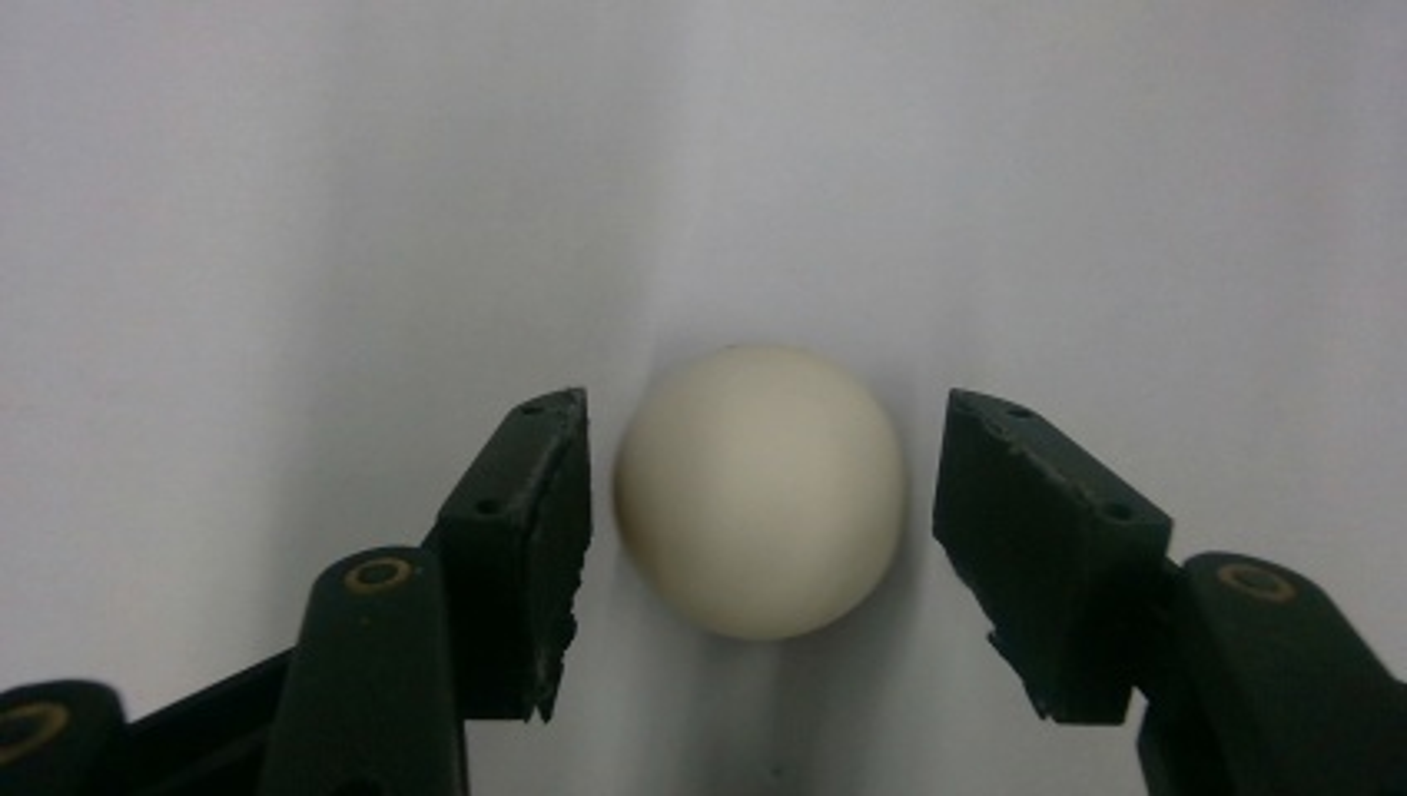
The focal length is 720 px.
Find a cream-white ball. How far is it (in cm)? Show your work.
Location: (758, 495)
Edges: (615, 492), (907, 492)
Span in pixels = 907 - 615 = 292 px
Actual span ≈ 3.9 cm
Distance from the camera = focal length * actual span / span in pixels = 720 * 3.9 / 292 = 9.6 cm
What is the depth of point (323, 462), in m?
0.134
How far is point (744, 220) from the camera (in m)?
0.128
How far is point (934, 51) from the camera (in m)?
0.126
